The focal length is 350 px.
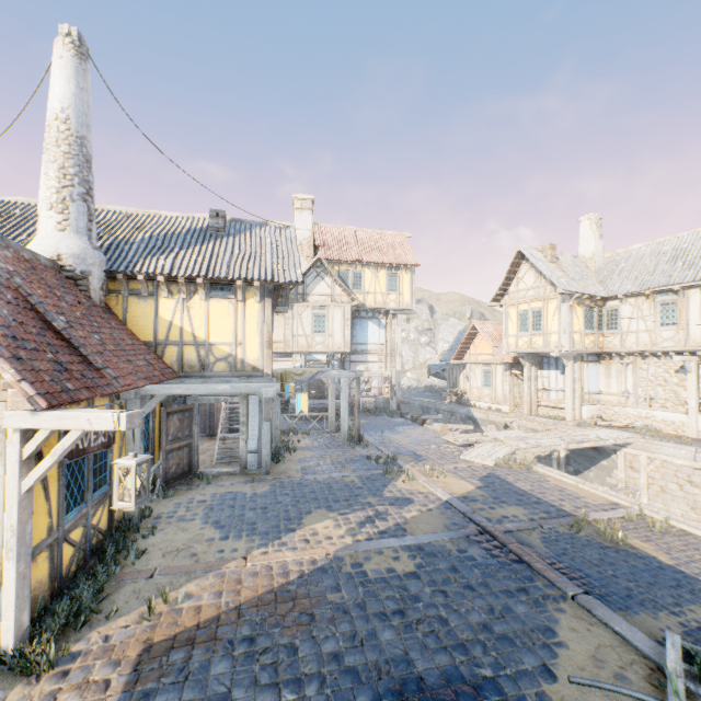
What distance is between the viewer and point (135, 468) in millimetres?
3953

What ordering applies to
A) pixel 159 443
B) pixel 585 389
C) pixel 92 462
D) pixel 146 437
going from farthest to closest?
pixel 585 389, pixel 159 443, pixel 146 437, pixel 92 462

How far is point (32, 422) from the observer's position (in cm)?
396

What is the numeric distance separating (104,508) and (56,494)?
176 cm

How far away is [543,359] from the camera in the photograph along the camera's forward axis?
2173 cm

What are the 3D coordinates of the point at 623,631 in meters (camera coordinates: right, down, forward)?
(3.48, 3.57, 4.46)

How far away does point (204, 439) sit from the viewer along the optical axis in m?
15.3

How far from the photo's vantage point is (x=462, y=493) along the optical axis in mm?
9219

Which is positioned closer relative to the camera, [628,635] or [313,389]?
[628,635]

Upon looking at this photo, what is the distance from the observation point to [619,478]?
51.7ft

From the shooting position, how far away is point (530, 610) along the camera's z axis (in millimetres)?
4906

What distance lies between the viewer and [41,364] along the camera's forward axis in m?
4.56

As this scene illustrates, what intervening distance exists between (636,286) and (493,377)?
9.92 metres

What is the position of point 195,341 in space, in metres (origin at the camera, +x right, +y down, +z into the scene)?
(-4.62, -0.28, 10.45)

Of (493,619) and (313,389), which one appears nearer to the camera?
(493,619)

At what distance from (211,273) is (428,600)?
368 inches

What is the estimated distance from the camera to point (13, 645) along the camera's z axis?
3.94 meters

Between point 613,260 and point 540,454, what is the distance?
39.8ft

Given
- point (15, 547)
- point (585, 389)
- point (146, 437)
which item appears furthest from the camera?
point (585, 389)

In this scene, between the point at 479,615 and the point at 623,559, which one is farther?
the point at 623,559

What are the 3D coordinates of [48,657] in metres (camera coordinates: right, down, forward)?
(-3.34, 3.41, 3.88)

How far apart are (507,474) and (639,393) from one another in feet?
42.5

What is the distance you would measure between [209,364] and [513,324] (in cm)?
1785
